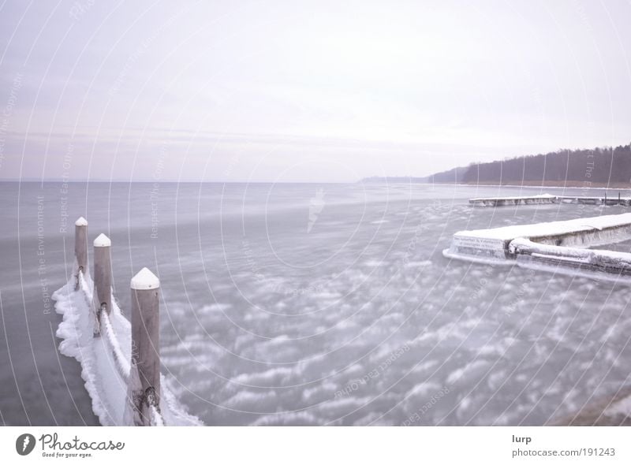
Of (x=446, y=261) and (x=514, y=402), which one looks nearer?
(x=514, y=402)

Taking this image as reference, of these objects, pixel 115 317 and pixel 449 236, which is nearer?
pixel 115 317

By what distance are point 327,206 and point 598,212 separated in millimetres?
27810

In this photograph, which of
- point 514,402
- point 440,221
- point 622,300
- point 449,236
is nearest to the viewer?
point 514,402

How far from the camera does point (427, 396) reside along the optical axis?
531 centimetres

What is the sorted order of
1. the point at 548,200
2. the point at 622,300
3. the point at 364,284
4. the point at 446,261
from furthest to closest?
the point at 548,200 > the point at 446,261 > the point at 364,284 > the point at 622,300

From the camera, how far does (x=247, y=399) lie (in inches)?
209

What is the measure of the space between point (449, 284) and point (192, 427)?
26.9 ft

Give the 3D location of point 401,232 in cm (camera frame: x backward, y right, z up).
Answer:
(-2295, 478, -2)

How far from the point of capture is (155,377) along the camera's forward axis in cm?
394

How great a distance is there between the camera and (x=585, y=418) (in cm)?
458

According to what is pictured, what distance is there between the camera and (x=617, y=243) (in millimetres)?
15945

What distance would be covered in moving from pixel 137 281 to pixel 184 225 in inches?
1030

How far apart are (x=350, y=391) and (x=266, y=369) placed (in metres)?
1.39

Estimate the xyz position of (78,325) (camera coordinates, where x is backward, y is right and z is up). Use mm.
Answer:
(-7688, -4437, -1735)

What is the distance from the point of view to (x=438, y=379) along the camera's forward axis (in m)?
5.73

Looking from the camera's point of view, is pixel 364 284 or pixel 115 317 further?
pixel 364 284

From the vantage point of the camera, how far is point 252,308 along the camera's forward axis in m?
9.16

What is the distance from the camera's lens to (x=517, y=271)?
1159 centimetres

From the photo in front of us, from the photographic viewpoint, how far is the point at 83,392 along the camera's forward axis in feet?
17.9

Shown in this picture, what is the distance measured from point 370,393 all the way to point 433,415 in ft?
2.75

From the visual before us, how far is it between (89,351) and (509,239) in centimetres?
1152

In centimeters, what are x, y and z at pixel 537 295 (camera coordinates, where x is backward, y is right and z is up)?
(-939, 508, -145)
